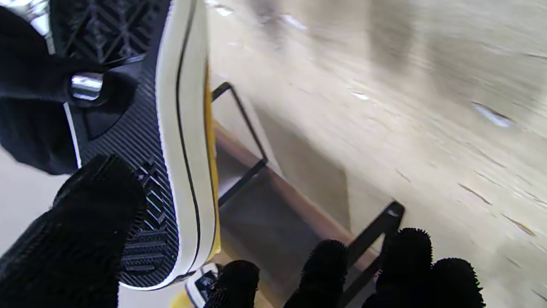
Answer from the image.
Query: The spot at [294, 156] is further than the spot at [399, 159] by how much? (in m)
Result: 0.204 meters
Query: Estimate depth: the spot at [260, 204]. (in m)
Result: 0.591 meters
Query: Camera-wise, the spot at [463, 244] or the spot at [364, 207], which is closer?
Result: the spot at [463, 244]
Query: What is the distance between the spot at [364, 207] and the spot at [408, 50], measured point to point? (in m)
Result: 0.237 meters
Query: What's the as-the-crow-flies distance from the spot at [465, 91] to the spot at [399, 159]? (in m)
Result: 0.093 meters
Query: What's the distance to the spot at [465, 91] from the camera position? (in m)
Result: 0.159 meters
